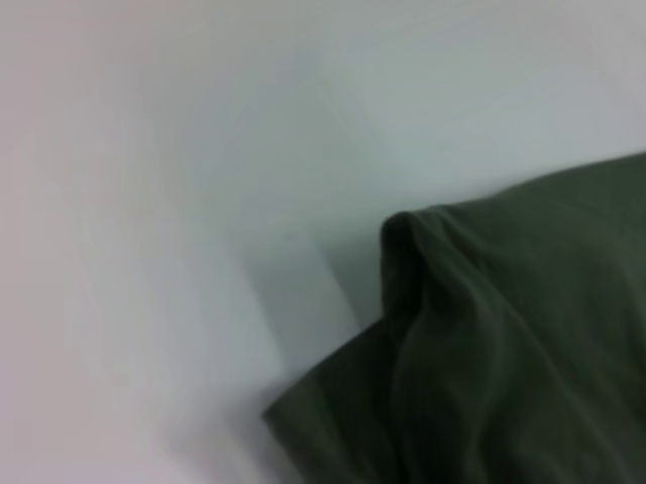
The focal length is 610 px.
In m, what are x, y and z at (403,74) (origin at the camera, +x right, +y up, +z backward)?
(0.045, 0.089, -0.320)

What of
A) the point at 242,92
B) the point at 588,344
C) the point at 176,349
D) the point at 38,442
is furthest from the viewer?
the point at 242,92

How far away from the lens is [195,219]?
0.766 feet

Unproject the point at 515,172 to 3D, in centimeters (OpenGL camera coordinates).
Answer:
(9.9, 3.6, -30.7)

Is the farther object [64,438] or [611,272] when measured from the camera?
[611,272]

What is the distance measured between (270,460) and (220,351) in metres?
0.04

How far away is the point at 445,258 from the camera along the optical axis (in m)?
0.20

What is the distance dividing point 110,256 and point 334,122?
0.12 metres

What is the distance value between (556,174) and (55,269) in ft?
0.74

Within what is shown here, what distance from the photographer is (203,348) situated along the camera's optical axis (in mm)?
208

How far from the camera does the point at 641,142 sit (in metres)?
0.36

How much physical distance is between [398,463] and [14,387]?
120 mm

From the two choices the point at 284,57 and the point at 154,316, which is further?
the point at 284,57

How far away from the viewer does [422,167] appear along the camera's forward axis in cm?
28.9

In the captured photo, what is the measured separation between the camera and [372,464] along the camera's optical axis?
0.649 feet

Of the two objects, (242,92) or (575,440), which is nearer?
(575,440)

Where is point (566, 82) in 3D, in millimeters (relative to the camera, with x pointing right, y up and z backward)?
(148, 97, -367)

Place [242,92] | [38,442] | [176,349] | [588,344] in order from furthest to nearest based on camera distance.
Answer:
[242,92]
[588,344]
[176,349]
[38,442]

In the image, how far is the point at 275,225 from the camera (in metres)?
0.24

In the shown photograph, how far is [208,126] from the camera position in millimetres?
259

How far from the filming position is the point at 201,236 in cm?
23.0

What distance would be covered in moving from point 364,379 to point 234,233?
0.07m

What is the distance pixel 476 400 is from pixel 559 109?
221 millimetres
